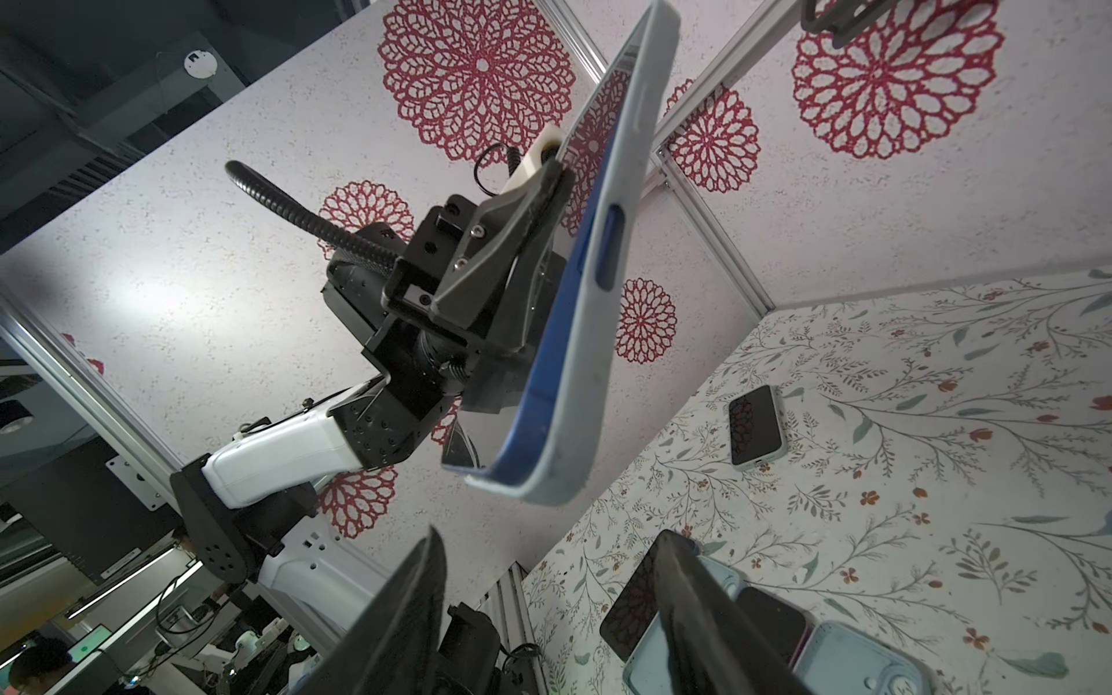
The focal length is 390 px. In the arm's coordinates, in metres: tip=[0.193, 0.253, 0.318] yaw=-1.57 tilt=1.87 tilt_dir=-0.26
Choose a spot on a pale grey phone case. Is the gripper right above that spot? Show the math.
Pale grey phone case: pixel (630, 180)
Spot straight below the gripper: below the picture
Gap right in the picture ≈ 0.071 m
Gap up in the picture ≈ 0.007 m
Picture right, in the arm's axes = (cos(yaw), sin(yaw)) = (cos(-1.57), sin(-1.57)) = (0.001, -1.000)
Picture up, in the arm's axes = (-sin(yaw), cos(yaw)) = (1.000, 0.001)
Move = gap right × picture right + gap up × picture up = 0.071 × (0.001, -1.000) + 0.007 × (1.000, 0.001) = (0.007, -0.071) m
New position = tip + move = (0.193, 0.253) + (0.007, -0.071) = (0.200, 0.182) m
Length of the move = √(0.007² + (-0.071)²) = 0.071 m
Lined up (within 0.02 m)? 0.071 ≥ 0.02, so no
